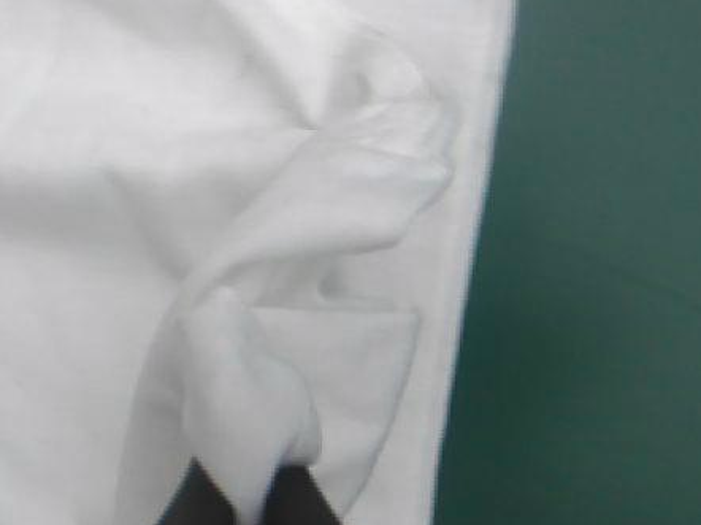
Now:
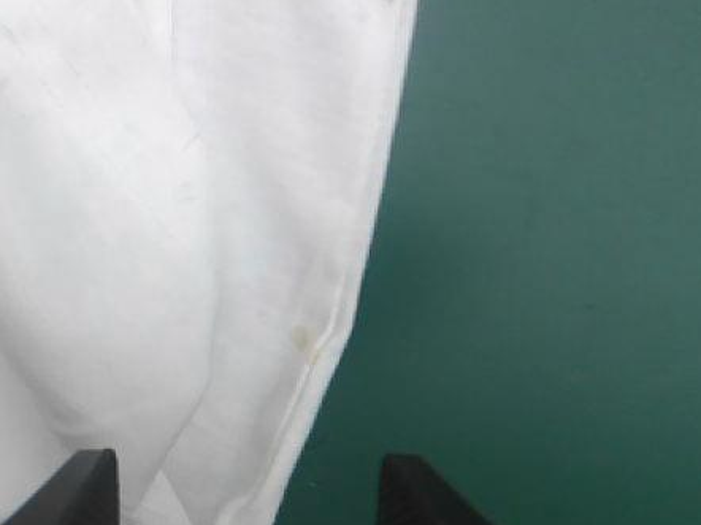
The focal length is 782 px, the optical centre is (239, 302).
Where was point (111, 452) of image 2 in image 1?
on the gripper
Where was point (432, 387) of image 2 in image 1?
out of view
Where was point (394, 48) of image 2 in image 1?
out of view
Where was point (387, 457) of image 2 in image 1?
on the gripper
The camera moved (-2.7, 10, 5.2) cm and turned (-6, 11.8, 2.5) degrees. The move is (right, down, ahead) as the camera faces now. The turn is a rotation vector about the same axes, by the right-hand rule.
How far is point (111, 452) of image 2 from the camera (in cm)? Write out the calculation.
In image 1: it moves with the camera, so can't triangulate
Depth ≈ 11.8 cm
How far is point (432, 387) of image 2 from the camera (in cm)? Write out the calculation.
In image 1: out of view, so can't triangulate
Depth ≈ 18.2 cm
